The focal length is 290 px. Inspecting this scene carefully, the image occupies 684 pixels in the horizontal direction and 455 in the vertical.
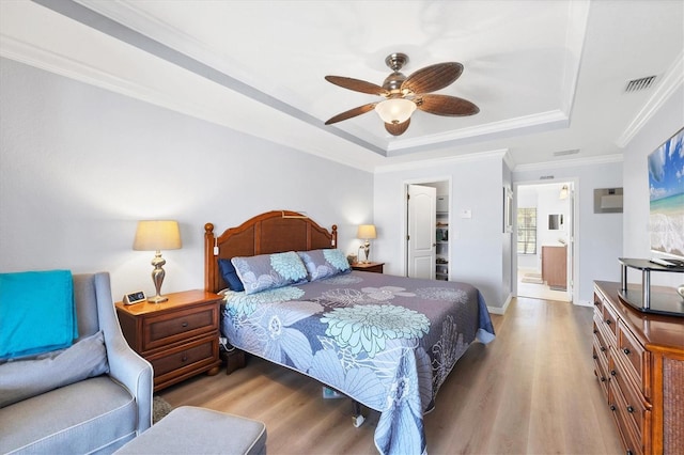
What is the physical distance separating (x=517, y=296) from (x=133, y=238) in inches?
229

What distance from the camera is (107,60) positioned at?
6.44 feet

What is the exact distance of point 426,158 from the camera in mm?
4570

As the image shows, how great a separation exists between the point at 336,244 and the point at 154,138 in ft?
8.52

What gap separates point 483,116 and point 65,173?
3867 mm

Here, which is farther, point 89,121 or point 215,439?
point 89,121

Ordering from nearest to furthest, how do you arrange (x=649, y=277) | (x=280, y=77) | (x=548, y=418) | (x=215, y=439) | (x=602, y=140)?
1. (x=215, y=439)
2. (x=649, y=277)
3. (x=548, y=418)
4. (x=280, y=77)
5. (x=602, y=140)

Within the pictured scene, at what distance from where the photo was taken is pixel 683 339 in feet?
3.99

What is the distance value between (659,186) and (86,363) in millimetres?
4188

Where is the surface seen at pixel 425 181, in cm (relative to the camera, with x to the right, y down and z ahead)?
(136, -76, 476)

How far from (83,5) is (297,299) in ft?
7.38

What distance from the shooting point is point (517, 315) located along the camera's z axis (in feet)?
13.6

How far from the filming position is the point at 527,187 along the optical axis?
7738 mm

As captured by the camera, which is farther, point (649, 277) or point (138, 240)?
point (138, 240)

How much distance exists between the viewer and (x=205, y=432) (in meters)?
1.12

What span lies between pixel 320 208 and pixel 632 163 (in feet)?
12.3

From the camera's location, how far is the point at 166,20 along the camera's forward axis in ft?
6.05

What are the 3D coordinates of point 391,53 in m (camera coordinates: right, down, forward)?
(0.37, -1.28, 2.15)

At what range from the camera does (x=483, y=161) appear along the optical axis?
4215 millimetres

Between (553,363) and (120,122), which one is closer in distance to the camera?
(120,122)

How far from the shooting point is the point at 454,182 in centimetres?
448

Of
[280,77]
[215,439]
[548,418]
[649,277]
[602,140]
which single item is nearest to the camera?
[215,439]

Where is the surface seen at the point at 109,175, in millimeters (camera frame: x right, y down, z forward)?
(-1768, -394, 2227)
